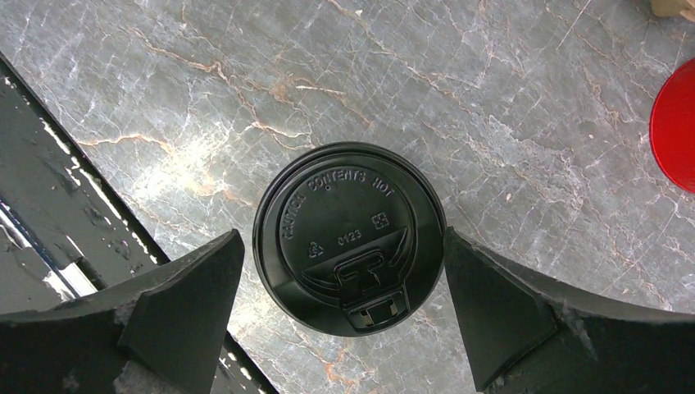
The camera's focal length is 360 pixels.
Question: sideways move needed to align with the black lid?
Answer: right: 0.003 m

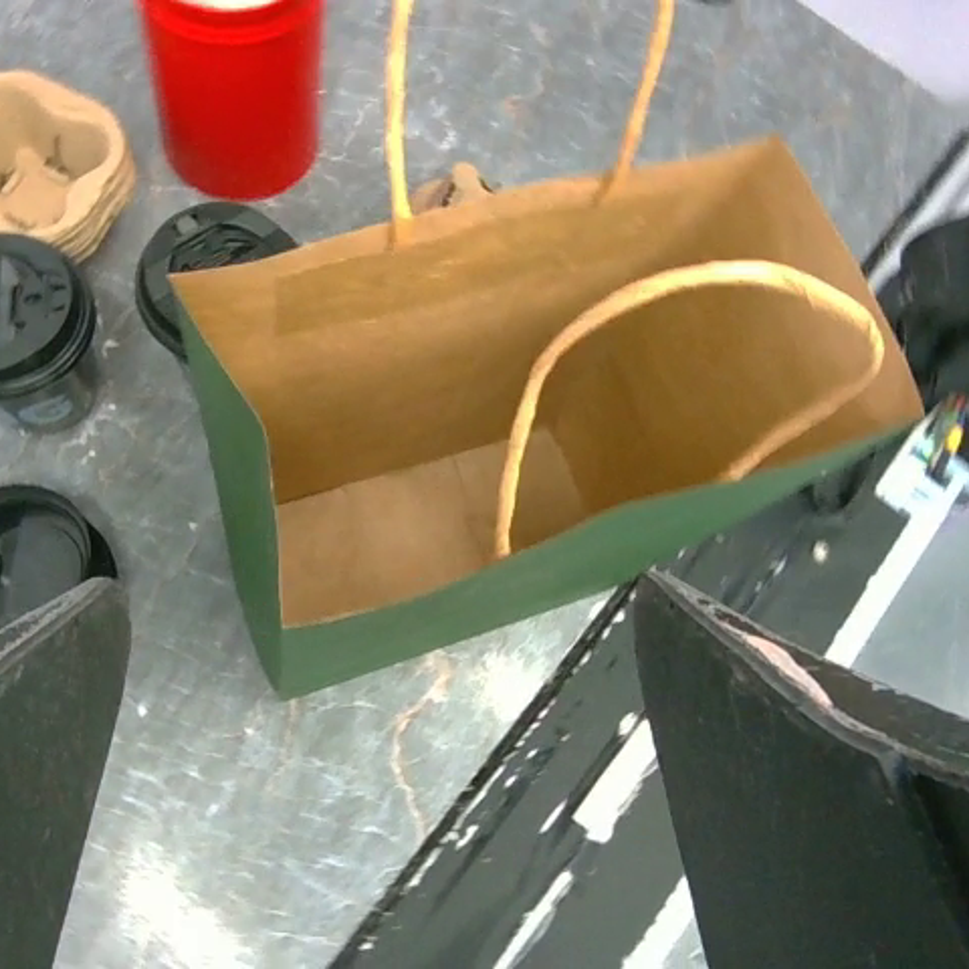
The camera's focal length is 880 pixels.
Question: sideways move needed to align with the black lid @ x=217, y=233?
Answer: left: 0.085 m

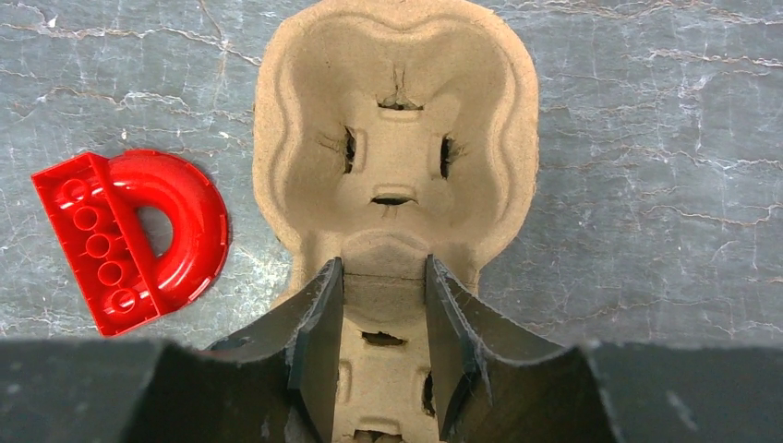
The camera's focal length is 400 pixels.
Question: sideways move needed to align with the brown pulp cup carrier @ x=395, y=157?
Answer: right: 0.004 m

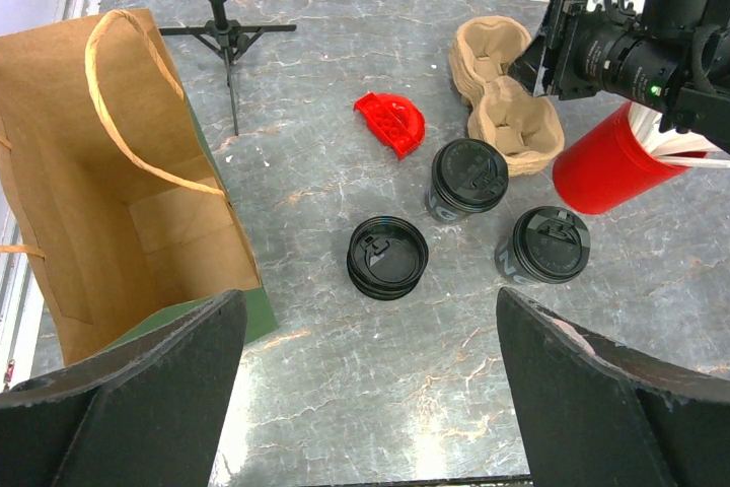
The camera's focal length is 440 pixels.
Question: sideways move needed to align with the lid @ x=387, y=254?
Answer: right: 0.019 m

